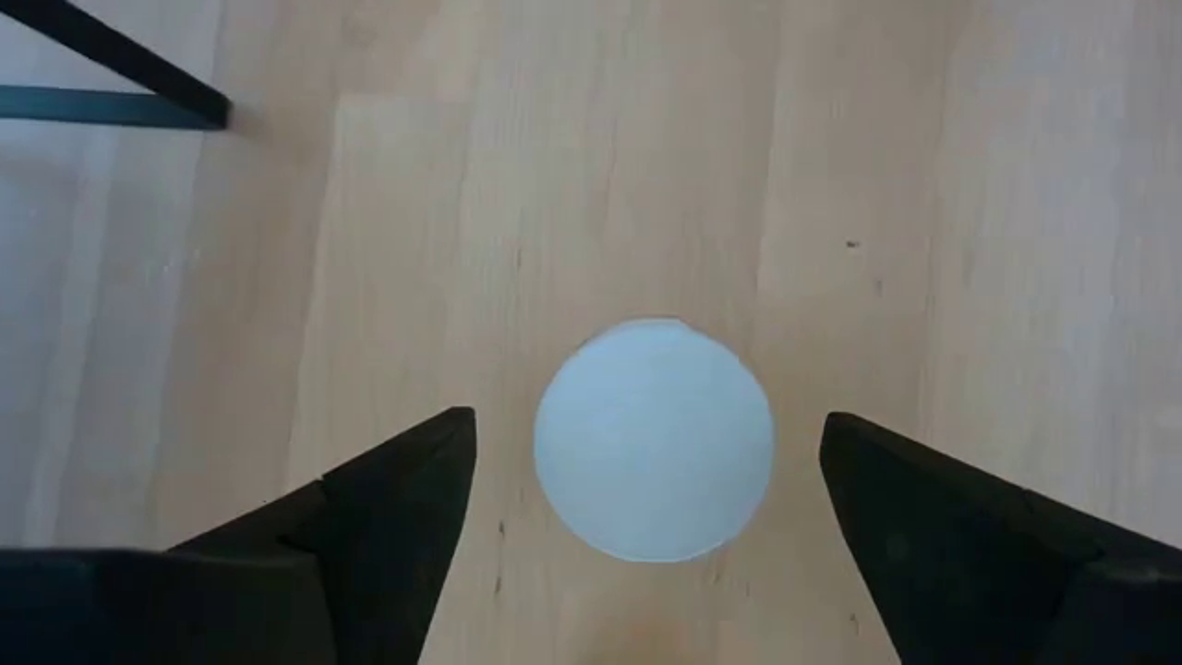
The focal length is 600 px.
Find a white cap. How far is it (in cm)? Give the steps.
Location: (656, 440)
Opposite edges: (652, 318), (652, 562)
Apparent span = 562 - 318 = 244 px
Actual span ~ 4.5 cm
Distance from the camera = focal length * actual span / apparent span = 600 * 4.5 / 244 = 11.1 cm
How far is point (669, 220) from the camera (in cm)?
18.1
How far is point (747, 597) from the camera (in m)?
0.170
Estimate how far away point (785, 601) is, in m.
0.169
